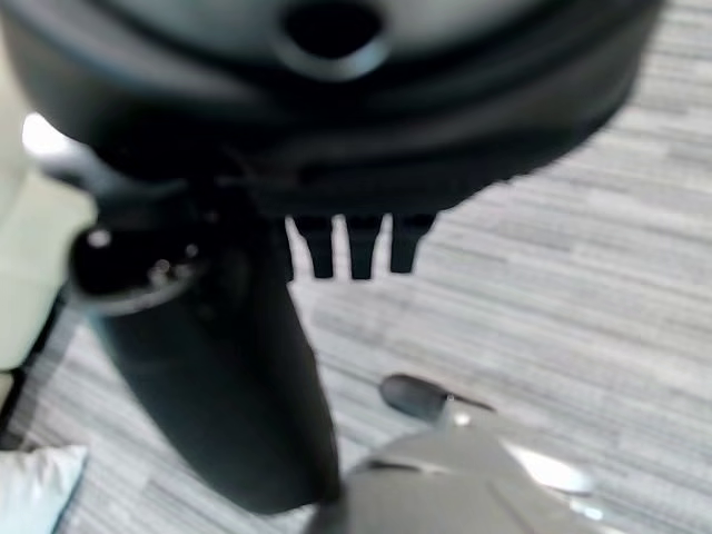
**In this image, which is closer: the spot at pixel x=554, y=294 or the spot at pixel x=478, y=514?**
The spot at pixel x=478, y=514.

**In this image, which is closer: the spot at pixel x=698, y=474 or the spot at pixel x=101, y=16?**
The spot at pixel x=101, y=16.

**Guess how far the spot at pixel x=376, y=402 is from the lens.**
580mm.

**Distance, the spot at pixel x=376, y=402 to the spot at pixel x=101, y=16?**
595mm.

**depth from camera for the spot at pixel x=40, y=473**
618mm.

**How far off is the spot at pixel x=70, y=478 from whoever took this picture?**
650mm.

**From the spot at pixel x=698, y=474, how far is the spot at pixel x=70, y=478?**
1061mm.

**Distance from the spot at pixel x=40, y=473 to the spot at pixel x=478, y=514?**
833mm.

